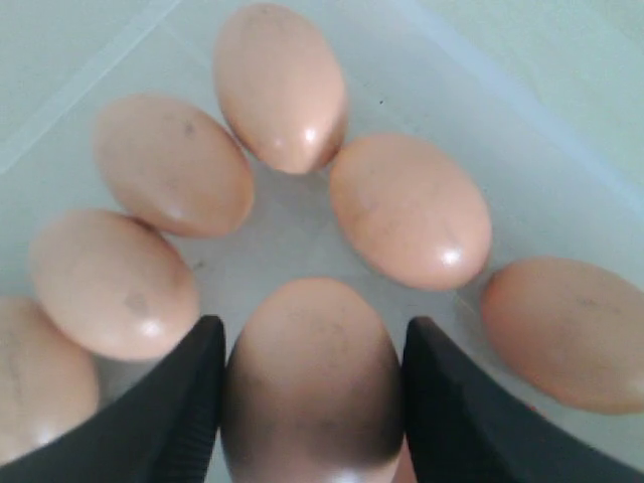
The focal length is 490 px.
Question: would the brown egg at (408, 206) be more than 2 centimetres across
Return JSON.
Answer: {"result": true}

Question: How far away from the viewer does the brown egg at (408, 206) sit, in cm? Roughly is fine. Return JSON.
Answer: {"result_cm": 15}

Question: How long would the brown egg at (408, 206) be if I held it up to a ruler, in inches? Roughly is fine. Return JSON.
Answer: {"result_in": 2}

